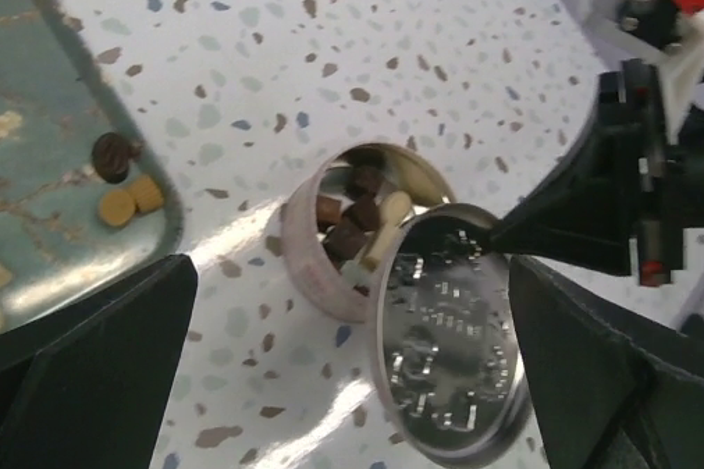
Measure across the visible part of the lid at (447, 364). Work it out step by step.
Actual size ≈ 13.0 cm
Edge pixels: (423, 215), (464, 467)
Size in the image = √((464 − 423)² + (467 − 215)²) = 255 px
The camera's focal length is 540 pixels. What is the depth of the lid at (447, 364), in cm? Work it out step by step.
Depth = focal length × actual size ÷ size in the image = 540 × 13.0 ÷ 255 = 27.5 cm
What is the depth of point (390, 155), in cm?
45.3
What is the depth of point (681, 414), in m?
0.07
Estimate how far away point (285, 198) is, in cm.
44.9
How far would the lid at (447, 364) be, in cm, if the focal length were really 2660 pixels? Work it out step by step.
Depth = focal length × actual size ÷ size in the image = 2660 × 13.0 ÷ 255 = 135.6 cm
